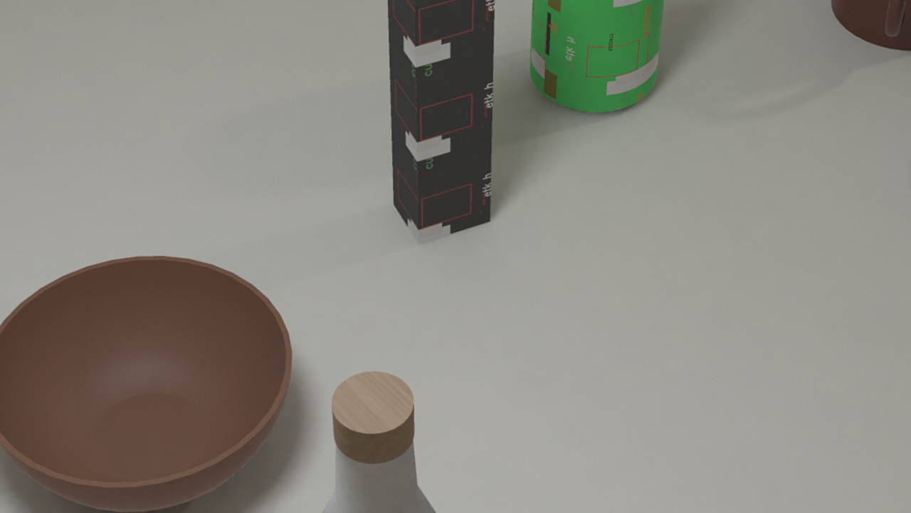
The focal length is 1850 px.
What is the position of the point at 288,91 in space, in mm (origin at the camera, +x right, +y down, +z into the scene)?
(-105, -103, 1162)

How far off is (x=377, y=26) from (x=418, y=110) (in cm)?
23.0

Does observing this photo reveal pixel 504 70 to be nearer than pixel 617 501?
No

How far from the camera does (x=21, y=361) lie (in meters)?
0.948

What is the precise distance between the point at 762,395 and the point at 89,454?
353 mm

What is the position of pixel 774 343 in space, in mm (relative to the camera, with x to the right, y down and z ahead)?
(174, 48, 1009)

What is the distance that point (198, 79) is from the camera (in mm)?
1170

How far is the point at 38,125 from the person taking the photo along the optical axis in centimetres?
113.8

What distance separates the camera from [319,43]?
1.197 m

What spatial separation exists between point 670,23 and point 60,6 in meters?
0.402

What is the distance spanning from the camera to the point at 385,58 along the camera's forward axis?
1186 mm

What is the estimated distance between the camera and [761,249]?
1062 millimetres

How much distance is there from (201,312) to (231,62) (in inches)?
10.04

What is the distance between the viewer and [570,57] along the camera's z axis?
43.90 inches

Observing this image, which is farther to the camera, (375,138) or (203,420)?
(375,138)

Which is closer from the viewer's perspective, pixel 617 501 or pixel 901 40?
pixel 617 501

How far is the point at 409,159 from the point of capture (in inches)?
40.57
